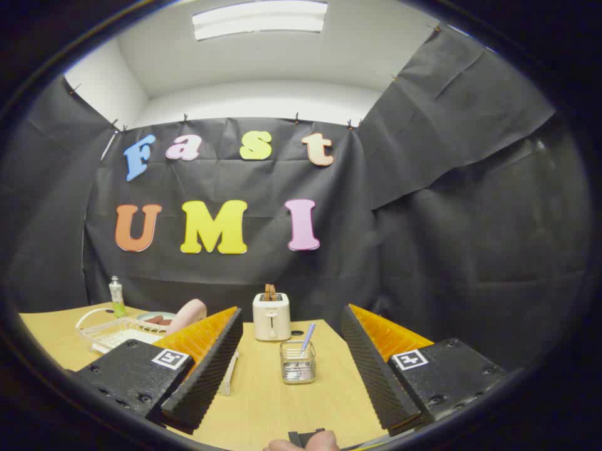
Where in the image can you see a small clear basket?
(298,362)

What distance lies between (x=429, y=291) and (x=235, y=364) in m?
0.738

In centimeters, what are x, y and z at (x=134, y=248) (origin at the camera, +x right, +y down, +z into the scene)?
(-89.5, 13.8, 80.2)

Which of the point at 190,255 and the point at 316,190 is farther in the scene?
the point at 316,190

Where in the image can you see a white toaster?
(272, 317)

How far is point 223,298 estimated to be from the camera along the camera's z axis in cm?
87.3

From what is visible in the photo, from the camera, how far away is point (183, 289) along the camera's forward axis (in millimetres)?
832

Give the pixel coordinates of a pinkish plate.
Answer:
[187,314]

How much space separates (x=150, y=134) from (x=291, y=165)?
1066mm

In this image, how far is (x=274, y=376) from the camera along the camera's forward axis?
334mm

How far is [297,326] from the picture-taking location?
2.354 ft

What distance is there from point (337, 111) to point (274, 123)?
57.7 cm

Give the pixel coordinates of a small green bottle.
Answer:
(115, 297)

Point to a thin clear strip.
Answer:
(229, 373)

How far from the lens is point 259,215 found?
1.039 metres

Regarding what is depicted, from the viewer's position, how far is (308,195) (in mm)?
1123

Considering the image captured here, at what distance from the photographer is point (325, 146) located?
1234mm

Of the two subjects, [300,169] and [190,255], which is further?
[300,169]

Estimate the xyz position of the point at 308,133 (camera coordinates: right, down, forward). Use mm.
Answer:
(57, -722, 1253)

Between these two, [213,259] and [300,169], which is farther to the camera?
[300,169]

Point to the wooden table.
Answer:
(266, 408)

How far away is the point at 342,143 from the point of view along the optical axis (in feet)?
4.073

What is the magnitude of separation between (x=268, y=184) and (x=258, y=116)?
65.9 centimetres
